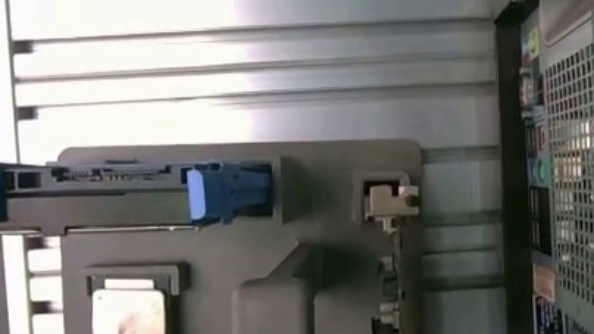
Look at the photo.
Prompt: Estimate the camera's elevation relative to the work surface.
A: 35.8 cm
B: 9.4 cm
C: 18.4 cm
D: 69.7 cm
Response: A

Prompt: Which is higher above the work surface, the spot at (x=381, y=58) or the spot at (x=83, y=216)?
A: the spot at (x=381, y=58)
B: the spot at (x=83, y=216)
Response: B

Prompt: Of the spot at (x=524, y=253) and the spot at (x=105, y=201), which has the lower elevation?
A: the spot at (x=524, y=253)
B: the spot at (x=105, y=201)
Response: A

